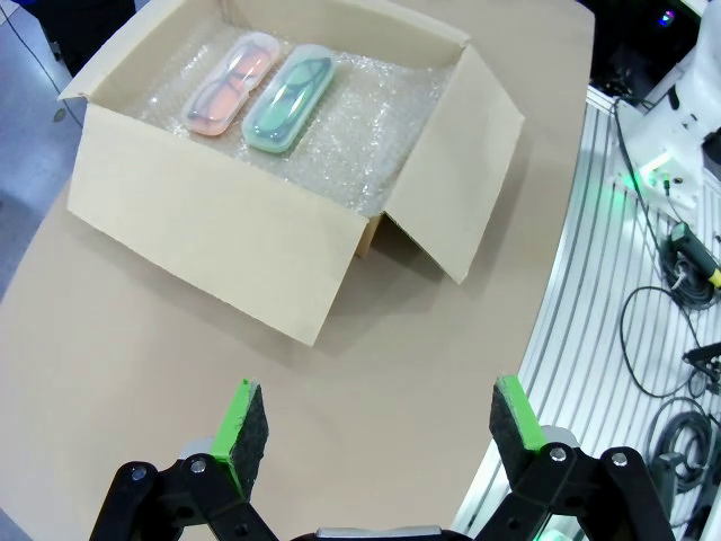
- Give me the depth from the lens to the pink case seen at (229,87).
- 0.445m
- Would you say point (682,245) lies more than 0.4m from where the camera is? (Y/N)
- Y
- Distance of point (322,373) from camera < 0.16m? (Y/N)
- N
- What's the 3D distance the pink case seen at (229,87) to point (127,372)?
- 0.349m
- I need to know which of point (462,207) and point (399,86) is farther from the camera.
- point (399,86)
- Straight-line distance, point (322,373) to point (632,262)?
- 0.591m
